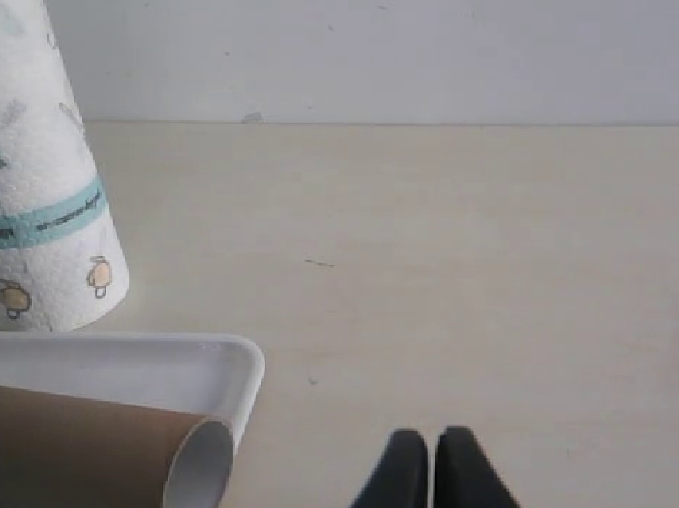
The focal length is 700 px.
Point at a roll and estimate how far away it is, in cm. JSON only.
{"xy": [53, 259], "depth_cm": 39.7}
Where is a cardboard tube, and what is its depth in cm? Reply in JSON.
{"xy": [142, 467], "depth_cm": 26.4}
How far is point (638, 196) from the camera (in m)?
0.544
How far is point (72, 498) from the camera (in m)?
0.269
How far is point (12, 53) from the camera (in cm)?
34.4
